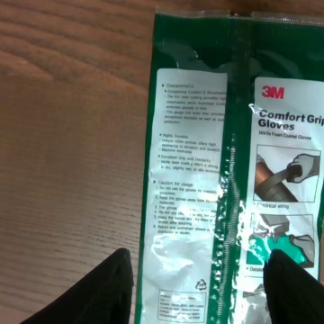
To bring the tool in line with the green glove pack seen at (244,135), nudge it right.
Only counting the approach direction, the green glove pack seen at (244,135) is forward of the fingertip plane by 117 millimeters.
